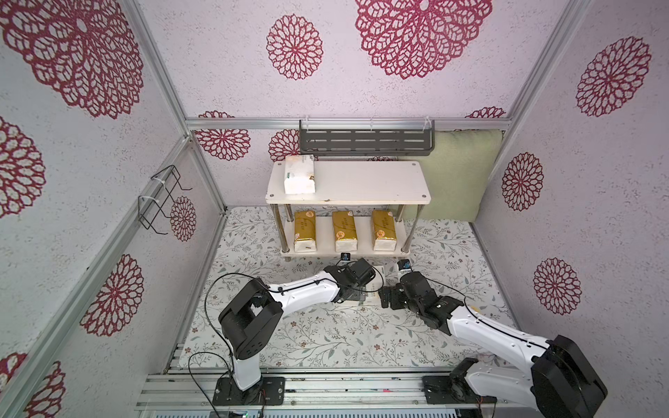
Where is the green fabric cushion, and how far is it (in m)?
(456, 171), 0.991 m
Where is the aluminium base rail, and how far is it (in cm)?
(349, 393), 76.5 cm
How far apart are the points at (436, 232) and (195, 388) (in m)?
1.043
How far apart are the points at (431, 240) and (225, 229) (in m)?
0.920
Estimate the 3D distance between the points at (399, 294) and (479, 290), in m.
0.391
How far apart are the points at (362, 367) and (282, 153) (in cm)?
84.4
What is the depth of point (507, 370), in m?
0.570
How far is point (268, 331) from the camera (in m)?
0.479
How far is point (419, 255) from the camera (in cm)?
106.8
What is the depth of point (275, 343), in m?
0.847
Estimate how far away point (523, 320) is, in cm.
92.9
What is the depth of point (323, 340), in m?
0.853
